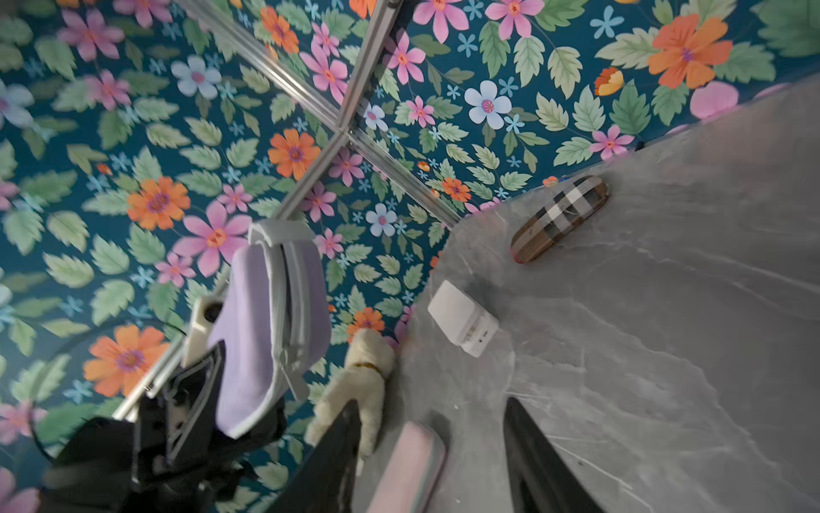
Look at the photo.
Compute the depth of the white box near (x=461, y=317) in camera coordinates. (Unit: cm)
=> Approx. 44.2 cm.
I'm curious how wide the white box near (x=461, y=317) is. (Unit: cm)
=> Approx. 6.9 cm.
